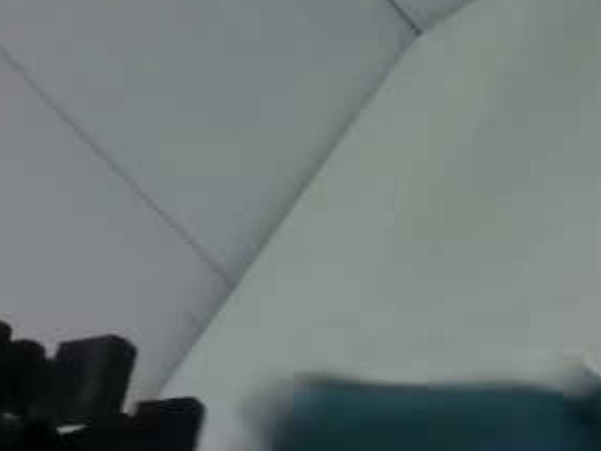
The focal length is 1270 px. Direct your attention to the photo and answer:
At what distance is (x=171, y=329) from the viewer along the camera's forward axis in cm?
113.8

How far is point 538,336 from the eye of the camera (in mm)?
638

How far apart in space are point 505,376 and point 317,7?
2.557 ft

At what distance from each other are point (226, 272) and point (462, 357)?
20.80 inches

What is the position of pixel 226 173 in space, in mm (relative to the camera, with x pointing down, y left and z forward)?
(-49, 71, 1220)

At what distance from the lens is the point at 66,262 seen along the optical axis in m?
1.10

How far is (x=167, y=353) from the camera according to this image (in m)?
1.13

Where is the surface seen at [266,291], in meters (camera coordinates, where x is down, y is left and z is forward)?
(0.056, 0.029, 1.087)

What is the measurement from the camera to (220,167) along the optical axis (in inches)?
47.97

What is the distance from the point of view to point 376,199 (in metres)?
1.05

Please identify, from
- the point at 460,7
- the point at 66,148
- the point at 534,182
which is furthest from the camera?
the point at 460,7

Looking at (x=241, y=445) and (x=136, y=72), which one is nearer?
(x=241, y=445)

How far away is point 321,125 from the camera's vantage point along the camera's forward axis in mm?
1303

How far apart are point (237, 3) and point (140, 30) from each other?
0.398 feet

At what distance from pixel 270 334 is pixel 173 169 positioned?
25.6 centimetres

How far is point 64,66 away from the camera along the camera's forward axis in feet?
3.79

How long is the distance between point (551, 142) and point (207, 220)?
0.44 metres

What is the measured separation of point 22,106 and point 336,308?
14.74 inches

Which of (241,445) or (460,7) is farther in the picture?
(460,7)

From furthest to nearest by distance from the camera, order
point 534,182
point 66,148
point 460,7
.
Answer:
1. point 460,7
2. point 66,148
3. point 534,182

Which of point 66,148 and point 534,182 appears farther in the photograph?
point 66,148

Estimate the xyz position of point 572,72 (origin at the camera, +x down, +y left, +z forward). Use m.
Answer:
(-0.110, -0.196, 0.915)

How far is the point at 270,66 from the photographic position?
1286 millimetres
